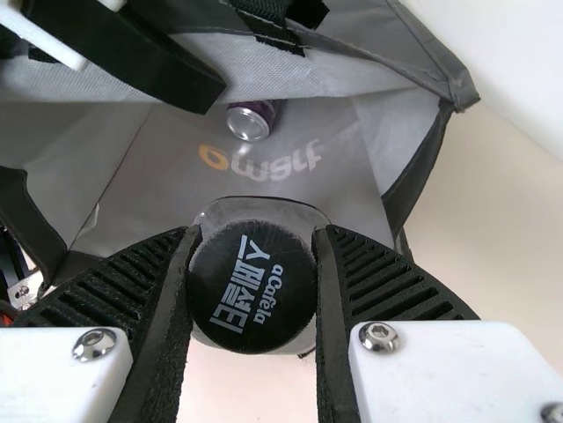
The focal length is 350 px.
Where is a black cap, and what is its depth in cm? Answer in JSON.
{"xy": [251, 285], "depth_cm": 9.5}
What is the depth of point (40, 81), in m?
0.179
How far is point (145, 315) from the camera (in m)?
0.077
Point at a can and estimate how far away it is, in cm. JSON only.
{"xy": [248, 122], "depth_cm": 40.0}
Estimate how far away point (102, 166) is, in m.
0.270
